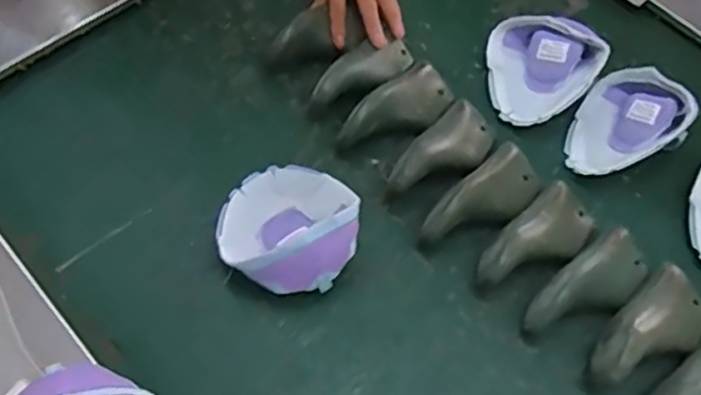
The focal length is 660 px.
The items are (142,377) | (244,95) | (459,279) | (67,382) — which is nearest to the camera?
(67,382)

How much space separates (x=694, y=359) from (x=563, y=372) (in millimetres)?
122

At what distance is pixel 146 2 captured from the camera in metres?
0.835

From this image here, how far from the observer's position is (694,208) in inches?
28.62

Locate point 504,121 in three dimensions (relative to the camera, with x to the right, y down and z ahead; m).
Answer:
(0.183, -0.090, 0.786)

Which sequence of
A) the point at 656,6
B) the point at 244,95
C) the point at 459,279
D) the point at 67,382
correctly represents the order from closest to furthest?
the point at 67,382 → the point at 459,279 → the point at 244,95 → the point at 656,6

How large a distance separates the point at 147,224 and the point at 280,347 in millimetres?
188

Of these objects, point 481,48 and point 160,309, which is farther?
point 481,48

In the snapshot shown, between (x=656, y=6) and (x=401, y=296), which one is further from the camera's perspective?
(x=656, y=6)

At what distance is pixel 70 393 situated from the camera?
0.518 meters

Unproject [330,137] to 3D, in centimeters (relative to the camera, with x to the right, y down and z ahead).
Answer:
(-2.3, -7.0, 76.9)

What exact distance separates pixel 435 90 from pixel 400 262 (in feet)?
0.688

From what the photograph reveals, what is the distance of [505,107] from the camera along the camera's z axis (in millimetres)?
791

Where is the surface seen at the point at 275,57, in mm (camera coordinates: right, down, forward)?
(-88, -165, 785)

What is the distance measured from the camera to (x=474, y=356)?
65.1 cm

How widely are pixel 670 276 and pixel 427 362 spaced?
0.257 meters

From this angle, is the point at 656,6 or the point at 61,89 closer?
the point at 61,89

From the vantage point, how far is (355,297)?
679mm

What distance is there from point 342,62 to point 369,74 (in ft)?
0.114

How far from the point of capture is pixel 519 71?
806 millimetres

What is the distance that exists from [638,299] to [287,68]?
0.463m

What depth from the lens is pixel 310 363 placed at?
644mm

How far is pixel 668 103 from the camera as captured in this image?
0.730 metres
